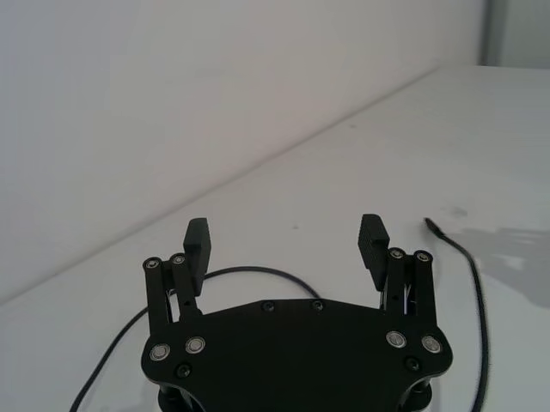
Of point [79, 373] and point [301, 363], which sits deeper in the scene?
Point [79, 373].

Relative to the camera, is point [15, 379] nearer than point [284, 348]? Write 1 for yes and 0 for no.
0

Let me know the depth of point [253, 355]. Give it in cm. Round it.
Approximately 10 cm.

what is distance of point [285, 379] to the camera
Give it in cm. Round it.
Approximately 9 cm.

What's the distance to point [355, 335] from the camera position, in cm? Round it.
Approximately 11 cm.

